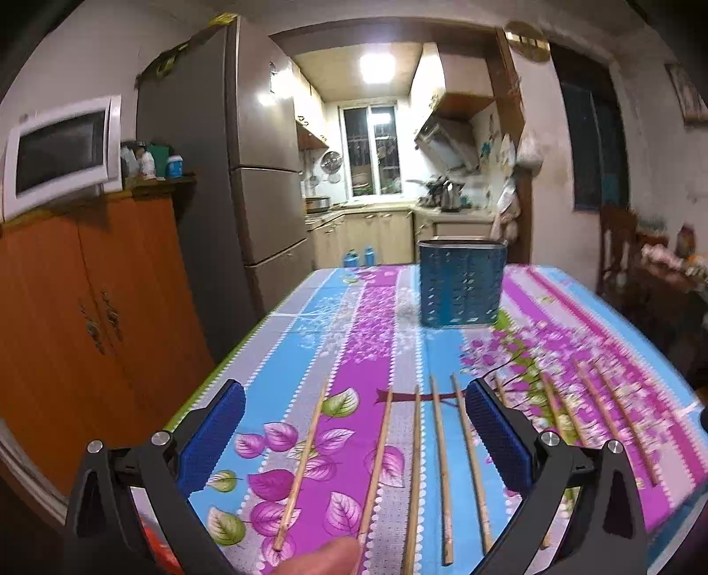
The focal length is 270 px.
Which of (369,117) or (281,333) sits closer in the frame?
(281,333)

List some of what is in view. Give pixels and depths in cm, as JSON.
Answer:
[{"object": "glossy floral tablecloth", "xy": [354, 345], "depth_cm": 43.0}]

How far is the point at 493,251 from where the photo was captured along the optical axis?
15.17 inches

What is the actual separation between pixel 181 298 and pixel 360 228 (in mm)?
2611

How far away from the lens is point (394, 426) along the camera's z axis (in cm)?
27.0

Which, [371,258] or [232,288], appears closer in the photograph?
[232,288]

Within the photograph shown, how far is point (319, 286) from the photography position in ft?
2.32

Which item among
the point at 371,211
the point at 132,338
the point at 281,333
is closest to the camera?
the point at 281,333

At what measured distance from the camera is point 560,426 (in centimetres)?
21.3

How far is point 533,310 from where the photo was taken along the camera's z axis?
0.46 m

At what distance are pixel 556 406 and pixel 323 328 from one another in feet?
1.31

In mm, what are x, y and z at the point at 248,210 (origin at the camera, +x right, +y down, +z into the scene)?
(-361, -312, 849)

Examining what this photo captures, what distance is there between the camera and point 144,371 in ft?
2.05

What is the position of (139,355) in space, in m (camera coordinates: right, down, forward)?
(-0.635, 0.162, 0.612)

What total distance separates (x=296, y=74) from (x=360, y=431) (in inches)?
106.61

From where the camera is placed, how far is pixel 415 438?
24.8 centimetres

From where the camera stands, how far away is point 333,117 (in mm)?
3077

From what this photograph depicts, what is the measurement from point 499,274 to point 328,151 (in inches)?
137.11
